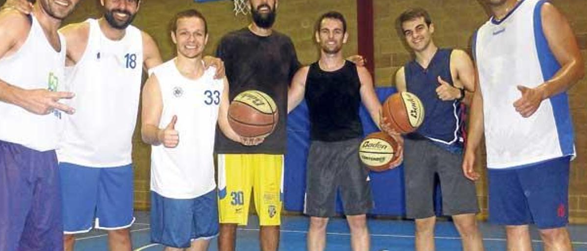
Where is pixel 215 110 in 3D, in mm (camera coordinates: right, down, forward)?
(-522, -100, 4158)

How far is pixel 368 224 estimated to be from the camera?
9.41 meters

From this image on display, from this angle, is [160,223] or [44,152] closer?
[44,152]

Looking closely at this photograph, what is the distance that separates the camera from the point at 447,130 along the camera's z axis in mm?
4575

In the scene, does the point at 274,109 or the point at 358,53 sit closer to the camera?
the point at 274,109

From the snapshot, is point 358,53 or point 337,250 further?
point 358,53

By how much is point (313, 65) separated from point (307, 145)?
14.8ft

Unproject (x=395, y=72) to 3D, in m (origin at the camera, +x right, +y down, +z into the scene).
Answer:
(1.68, -0.89, 10.35)

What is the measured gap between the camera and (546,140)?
11.6ft

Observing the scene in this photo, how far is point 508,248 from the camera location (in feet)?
12.7

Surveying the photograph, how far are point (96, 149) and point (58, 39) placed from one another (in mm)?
821

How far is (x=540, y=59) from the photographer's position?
3571 millimetres

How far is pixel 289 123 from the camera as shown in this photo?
9.84m

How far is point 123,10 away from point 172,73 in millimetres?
517

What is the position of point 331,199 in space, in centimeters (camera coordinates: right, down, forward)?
(29, 57, 484)

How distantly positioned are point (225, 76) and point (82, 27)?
1091mm

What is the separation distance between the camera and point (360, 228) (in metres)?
4.83

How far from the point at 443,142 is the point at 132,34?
2.34 m

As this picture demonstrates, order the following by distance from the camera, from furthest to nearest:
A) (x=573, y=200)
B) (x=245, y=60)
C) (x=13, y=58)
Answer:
(x=573, y=200) > (x=245, y=60) > (x=13, y=58)

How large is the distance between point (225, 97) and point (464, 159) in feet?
5.53

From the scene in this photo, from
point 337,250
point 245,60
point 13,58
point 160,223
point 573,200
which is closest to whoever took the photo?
point 13,58

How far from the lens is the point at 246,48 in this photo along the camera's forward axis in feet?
16.1

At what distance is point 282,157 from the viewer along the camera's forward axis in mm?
4924
